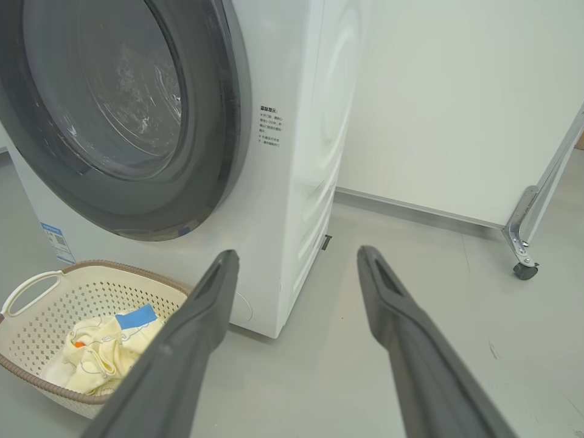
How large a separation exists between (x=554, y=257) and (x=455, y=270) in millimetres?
417

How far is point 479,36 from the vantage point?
30.22 inches

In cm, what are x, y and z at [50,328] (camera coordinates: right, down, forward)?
(-44.2, 20.0, 54.8)

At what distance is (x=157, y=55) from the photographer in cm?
42.6

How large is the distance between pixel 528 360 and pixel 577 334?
196 millimetres

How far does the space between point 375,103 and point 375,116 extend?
0.134 ft

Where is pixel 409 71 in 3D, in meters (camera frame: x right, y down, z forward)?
(0.336, -0.424, 0.855)

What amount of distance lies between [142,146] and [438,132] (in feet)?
2.690

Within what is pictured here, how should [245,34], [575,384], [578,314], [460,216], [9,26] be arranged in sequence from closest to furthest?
[245,34] < [9,26] < [575,384] < [578,314] < [460,216]

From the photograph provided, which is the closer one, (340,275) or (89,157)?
(89,157)

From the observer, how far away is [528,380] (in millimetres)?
608

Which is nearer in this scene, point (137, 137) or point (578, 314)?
point (137, 137)

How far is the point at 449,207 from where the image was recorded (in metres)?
1.023

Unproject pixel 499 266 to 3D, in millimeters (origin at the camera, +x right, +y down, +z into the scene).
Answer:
(649, 148, 928)

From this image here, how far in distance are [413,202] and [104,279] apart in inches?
36.66

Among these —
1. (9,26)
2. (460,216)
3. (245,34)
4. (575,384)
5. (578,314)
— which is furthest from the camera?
(460,216)

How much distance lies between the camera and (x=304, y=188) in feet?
1.571

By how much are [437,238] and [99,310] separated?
0.992m

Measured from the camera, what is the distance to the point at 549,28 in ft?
2.355

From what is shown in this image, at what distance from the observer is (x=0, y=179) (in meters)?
1.099

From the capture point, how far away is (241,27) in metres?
0.332

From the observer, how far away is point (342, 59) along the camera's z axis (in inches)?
18.90
